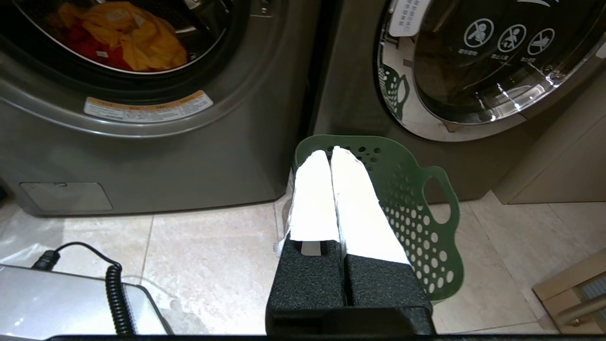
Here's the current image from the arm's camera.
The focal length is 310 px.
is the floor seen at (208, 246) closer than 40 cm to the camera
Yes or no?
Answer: No.
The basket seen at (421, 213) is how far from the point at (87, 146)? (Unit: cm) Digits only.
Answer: 70.4
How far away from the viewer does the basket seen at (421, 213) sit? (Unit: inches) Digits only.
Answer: 25.5
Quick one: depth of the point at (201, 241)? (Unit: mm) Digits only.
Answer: 811
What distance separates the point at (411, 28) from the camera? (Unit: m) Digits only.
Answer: 0.539
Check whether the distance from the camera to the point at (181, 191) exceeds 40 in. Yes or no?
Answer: No.
